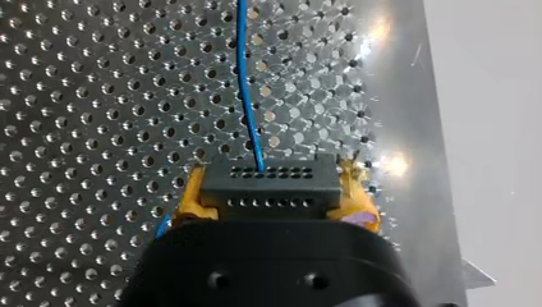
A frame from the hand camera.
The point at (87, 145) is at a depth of 0.318m.
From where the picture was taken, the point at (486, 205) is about 0.340m away.
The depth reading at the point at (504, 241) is 0.342m.
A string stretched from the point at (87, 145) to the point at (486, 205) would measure 0.345m.
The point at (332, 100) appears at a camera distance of 0.321m.
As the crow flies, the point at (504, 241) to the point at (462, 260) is 0.049m.
